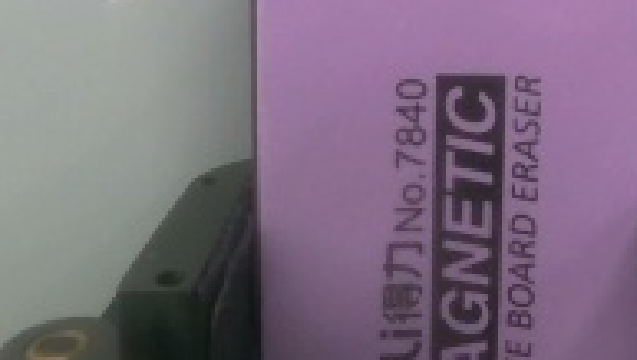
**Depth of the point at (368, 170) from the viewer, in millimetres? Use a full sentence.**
From the lens, the point at (368, 170) is about 79 mm away.

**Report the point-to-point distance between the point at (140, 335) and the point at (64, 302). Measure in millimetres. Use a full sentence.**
A straight line from the point at (140, 335) to the point at (64, 302) would be 35 mm long.

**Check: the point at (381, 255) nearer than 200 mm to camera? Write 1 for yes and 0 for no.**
1

